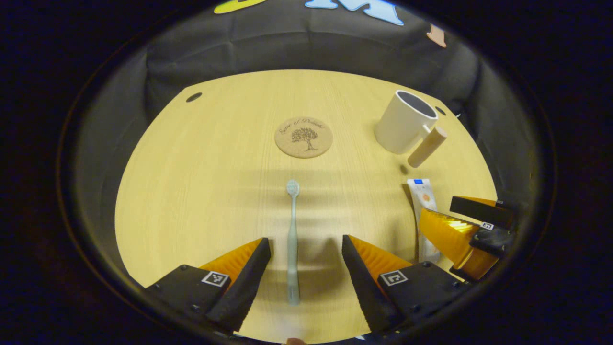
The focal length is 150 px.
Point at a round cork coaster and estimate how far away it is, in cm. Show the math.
Pixel: (303, 134)
Opposite edges: (275, 137), (332, 137)
Size in the image = 332 - 275 = 57 px
Physical size ≈ 8.9 cm
Distance from the camera = focal length × physical size / size in the image = 150 × 8.9 / 57 = 23.4 cm
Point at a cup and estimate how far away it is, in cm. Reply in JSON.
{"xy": [409, 118], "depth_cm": 16.3}
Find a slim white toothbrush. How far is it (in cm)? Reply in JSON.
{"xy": [292, 185], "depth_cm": 18.9}
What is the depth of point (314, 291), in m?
0.128
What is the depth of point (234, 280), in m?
0.067
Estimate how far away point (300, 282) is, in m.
0.133
